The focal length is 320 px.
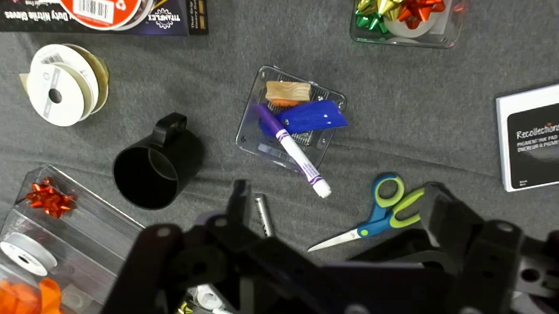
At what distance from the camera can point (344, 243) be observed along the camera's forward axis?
0.489 m

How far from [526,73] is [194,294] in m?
0.579

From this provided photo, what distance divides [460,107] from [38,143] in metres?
0.610

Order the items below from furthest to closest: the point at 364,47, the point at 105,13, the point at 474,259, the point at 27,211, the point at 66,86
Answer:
1. the point at 27,211
2. the point at 66,86
3. the point at 364,47
4. the point at 105,13
5. the point at 474,259

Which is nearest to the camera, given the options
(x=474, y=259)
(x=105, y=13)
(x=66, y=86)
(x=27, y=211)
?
(x=474, y=259)

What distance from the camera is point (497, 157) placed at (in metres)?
0.409

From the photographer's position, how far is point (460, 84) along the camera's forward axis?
38.4cm

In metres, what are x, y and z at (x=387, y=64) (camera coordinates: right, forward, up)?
(0.131, 0.389, 0.116)

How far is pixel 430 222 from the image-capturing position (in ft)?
0.502

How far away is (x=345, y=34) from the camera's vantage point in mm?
385

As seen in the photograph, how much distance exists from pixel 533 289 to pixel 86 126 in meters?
0.537

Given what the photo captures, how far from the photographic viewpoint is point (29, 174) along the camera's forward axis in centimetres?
50.2

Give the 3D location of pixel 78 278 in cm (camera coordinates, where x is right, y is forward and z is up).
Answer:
(-33.6, 53.7, -19.9)

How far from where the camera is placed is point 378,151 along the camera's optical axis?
1.406 feet

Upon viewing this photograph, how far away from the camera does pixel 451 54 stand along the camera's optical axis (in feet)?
1.229

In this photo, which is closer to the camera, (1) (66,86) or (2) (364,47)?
(2) (364,47)

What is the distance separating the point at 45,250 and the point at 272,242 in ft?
1.754

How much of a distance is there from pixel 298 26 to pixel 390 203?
10.30 inches

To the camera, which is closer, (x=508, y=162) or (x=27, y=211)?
(x=508, y=162)

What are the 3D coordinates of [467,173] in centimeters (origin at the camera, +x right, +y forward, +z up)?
(24.8, 42.2, -1.8)

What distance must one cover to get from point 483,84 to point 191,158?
14.54 inches

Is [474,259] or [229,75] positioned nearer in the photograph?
[474,259]

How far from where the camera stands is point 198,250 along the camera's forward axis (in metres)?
0.110
